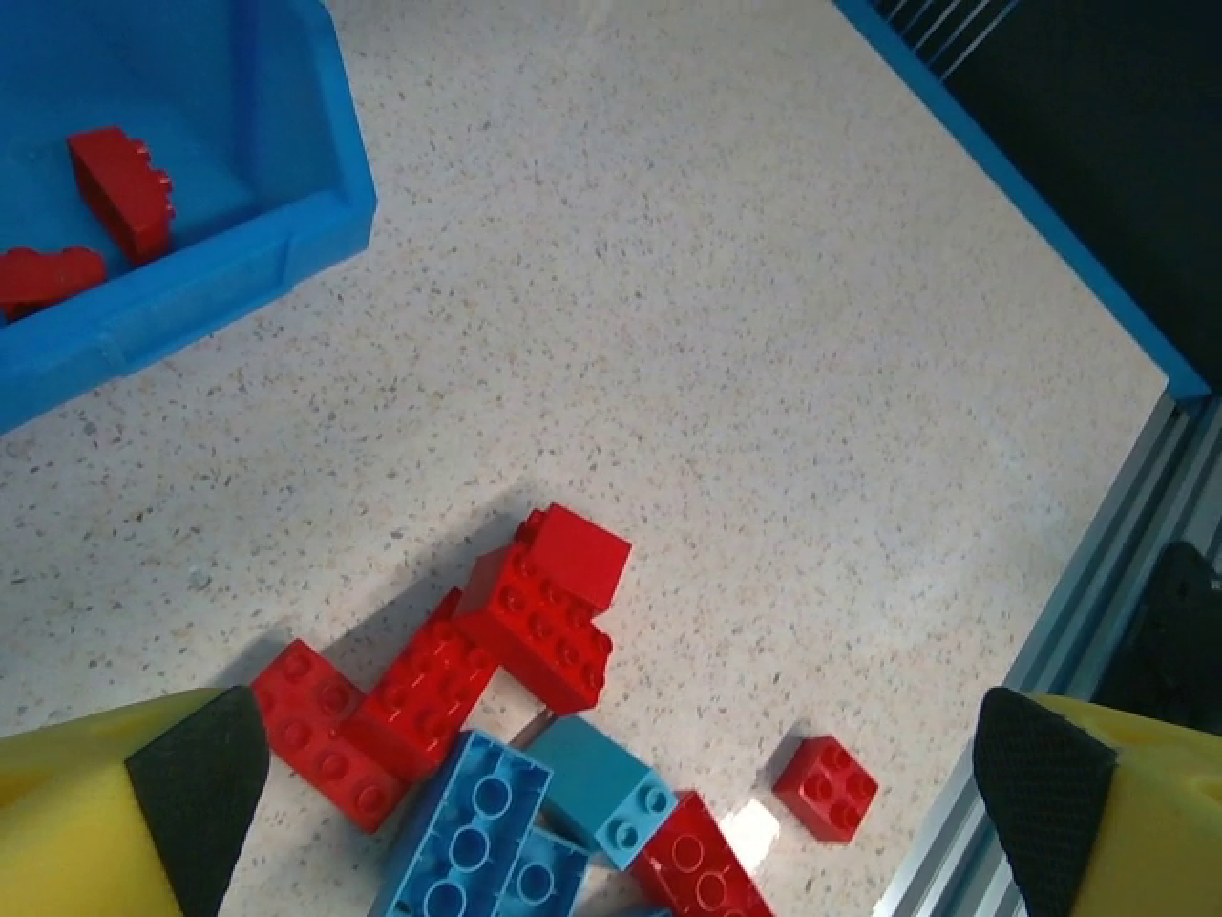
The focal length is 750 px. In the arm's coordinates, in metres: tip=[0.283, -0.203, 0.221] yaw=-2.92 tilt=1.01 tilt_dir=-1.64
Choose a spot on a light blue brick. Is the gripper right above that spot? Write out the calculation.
Light blue brick: at (548, 870)
Where the gripper would land: (394, 795)
Error right in the picture ≈ 0.055 m
Error up in the picture ≈ -0.022 m
Picture right, in the arm's axes = (cos(yaw), sin(yaw)) = (cos(-2.92), sin(-2.92)) = (-0.976, -0.220)
Picture up, in the arm's axes = (-sin(yaw), cos(yaw)) = (0.220, -0.976)
Move = error right · picture right + error up · picture up = 0.055 · (-0.976, -0.220) + (-0.022) · (0.220, -0.976) = (-0.059, 0.009) m
Goal = tip + move = (0.283, -0.203) + (-0.059, 0.009) = (0.224, -0.194) m
Length of the move = √((-0.059)² + 0.009²) = 0.060 m
Lined up (within 0.02 m)? 0.060 ≥ 0.02, so no
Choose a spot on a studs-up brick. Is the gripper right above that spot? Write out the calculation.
Studs-up brick: at (302, 696)
Where the gripper would land: (394, 795)
Error right in the picture ≈ -0.035 m
Error up in the picture ≈ 0.030 m
Picture right, in the arm's axes = (cos(yaw), sin(yaw)) = (cos(-2.92), sin(-2.92)) = (-0.976, -0.220)
Picture up, in the arm's axes = (-sin(yaw), cos(yaw)) = (0.220, -0.976)
Move = error right · picture right + error up · picture up = -0.035 · (-0.976, -0.220) + 0.030 · (0.220, -0.976) = (0.041, -0.022) m
Goal = tip + move = (0.283, -0.203) + (0.041, -0.022) = (0.324, -0.225) m
Length of the move = √(0.041² + (-0.022)²) = 0.047 m
Lined up (within 0.02 m)? 0.047 ≥ 0.02, so no
